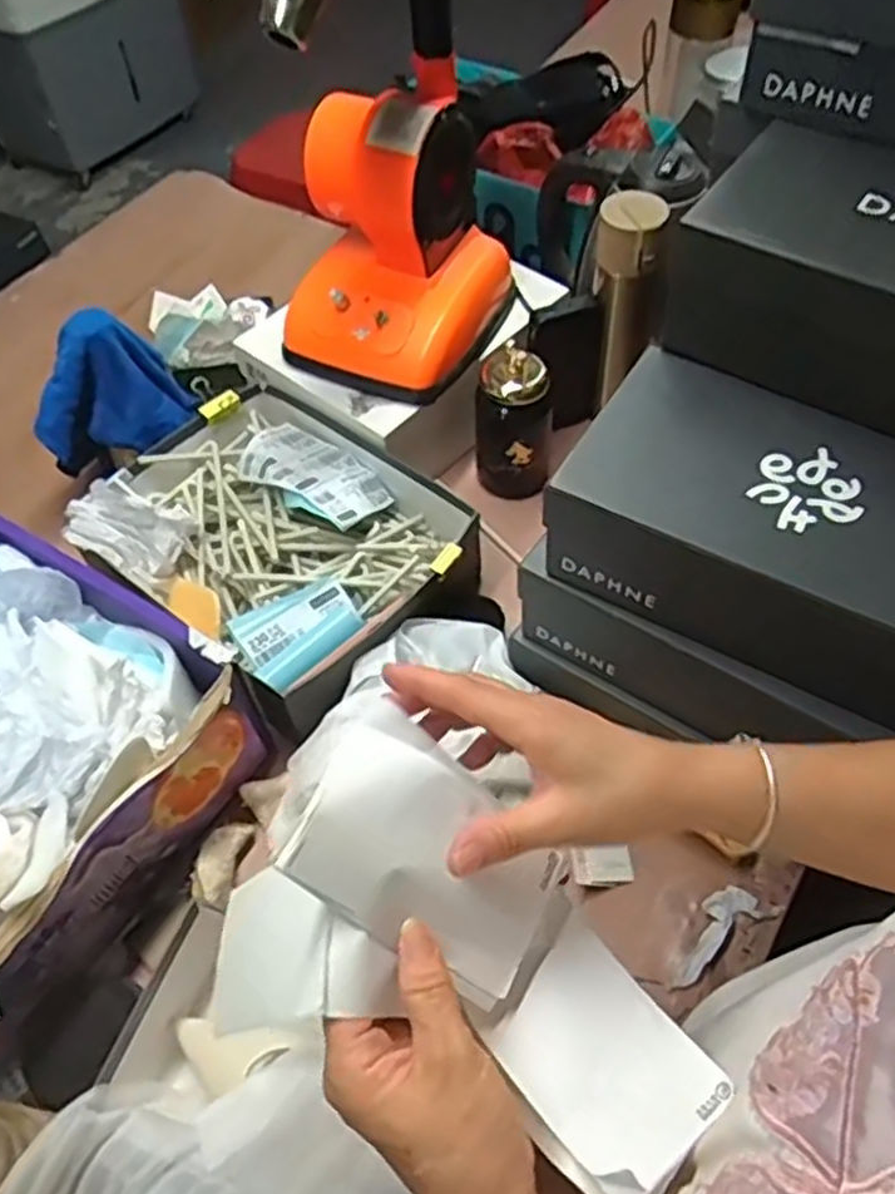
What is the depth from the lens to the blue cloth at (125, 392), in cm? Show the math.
Opposite edges: (65, 322), (160, 443)
Real span across the view ≈ 14.9 cm
Span in pixels = √((160 - 65)² + (443 - 322)²) = 154 px
Focal length ≈ 860 px
Distance = focal length · real span / span in pixels = 860 · 14.9 / 154 = 83.2 cm
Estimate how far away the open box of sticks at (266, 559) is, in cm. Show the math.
Opposite edges: (64, 522), (500, 623)
Real span across the view ≈ 42.5 cm
Span in pixels = √((500 - 64)² + (623 - 522)²) = 448 px
Distance = focal length · real span / span in pixels = 860 · 42.5 / 448 = 81.6 cm
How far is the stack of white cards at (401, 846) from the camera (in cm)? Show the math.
Opposite edges: (314, 773), (539, 940)
Real span across the view ≈ 12.5 cm
Span in pixels = √((539 - 314)² + (940 - 773)²) = 280 px
Distance = focal length · real span / span in pixels = 860 · 12.5 / 280 = 38.4 cm
